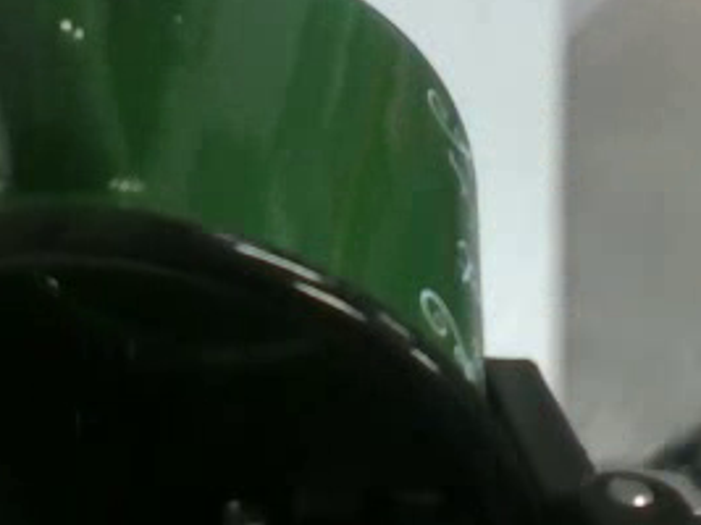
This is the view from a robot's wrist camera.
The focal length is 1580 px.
Please report the distance between the lens and the spot at (689, 255).
(A) 2365 millimeters (B) 1179 millimeters
(B) 1179 millimeters
The spot at (576, 384) or the spot at (508, 174), which one's closer?
(A) the spot at (508, 174) (B) the spot at (576, 384)
(A) the spot at (508, 174)
Where along the depth axis is the spot at (597, 111), counting from the camera?
(A) 698 millimeters (B) 1199 millimeters (C) 3532 millimeters (D) 2058 millimeters
(B) 1199 millimeters
How far is the spot at (631, 208) from me, looking through this camera?
(A) 541 millimeters (B) 1182 millimeters
(B) 1182 millimeters
How far apart are the spot at (613, 192) and the spot at (508, 174) in real space, point to point?
(A) 685 millimeters (B) 1099 millimeters
(A) 685 millimeters
Any idea how far the spot at (623, 437) is from the spot at (576, 384)?
(A) 11 millimeters (B) 23 millimeters (C) 46 millimeters
(C) 46 millimeters
What's the depth of the spot at (613, 192) in this frame?
(A) 1183 millimeters (B) 546 millimeters
(A) 1183 millimeters
The spot at (623, 437) — depth?
(A) 5222 millimeters (B) 1126 millimeters (C) 1877 millimeters (D) 3131 millimeters
(B) 1126 millimeters
